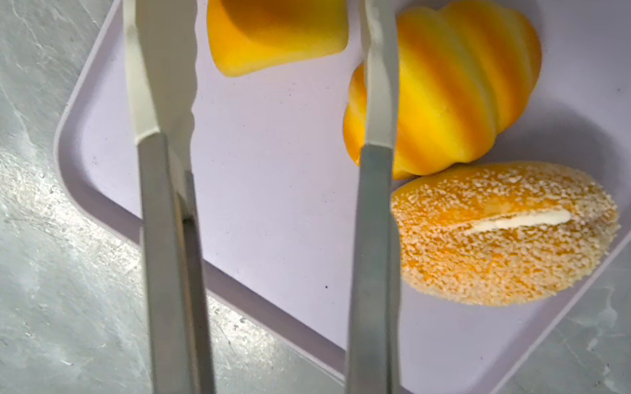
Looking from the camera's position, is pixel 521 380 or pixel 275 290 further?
pixel 521 380

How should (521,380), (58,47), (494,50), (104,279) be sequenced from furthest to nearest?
(521,380), (104,279), (58,47), (494,50)

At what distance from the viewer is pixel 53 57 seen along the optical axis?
240 mm

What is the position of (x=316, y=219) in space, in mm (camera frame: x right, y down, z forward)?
(0, 11, 264)

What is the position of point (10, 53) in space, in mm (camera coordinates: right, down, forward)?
(-156, -69, 239)

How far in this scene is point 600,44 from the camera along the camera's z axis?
24.6 cm

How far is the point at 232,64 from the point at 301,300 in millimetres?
142

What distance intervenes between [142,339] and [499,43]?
0.772ft

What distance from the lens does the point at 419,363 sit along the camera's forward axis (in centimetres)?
28.8

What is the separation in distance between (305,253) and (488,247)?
0.311 ft

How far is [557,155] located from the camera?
0.259 meters

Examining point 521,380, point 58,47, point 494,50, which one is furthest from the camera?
point 521,380

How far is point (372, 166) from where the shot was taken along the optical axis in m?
0.091

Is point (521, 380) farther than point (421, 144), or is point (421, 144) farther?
point (521, 380)

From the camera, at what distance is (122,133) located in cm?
24.9

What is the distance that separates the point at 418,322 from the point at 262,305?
87 millimetres

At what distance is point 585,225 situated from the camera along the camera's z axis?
222 millimetres

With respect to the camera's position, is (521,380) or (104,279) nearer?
(104,279)

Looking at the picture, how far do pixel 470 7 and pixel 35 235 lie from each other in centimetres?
24.6

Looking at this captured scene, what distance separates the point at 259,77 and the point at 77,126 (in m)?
0.098

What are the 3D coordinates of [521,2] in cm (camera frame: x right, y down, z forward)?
(9.4, -8.5, 23.9)

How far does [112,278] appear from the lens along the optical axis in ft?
0.894

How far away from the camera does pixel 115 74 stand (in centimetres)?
24.1
